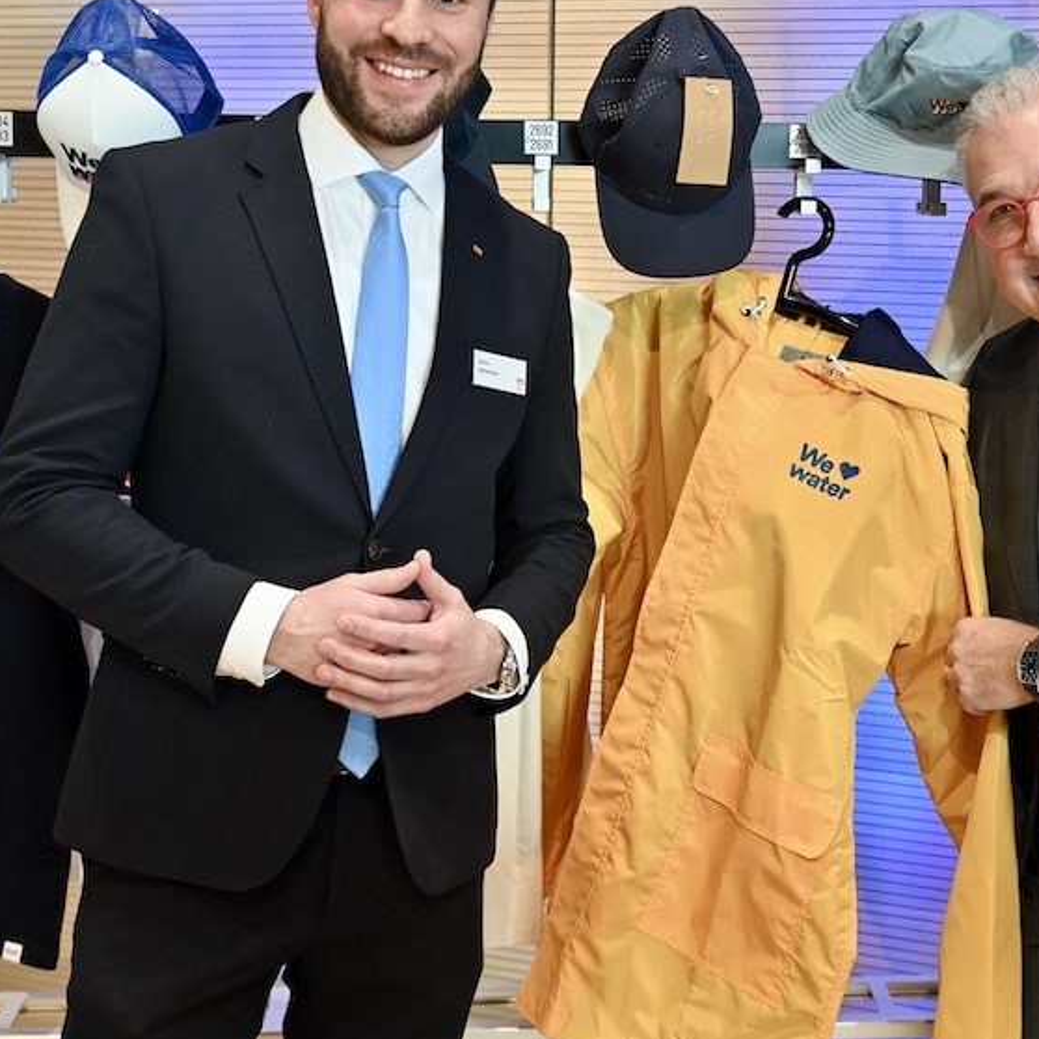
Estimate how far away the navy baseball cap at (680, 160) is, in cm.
190.5
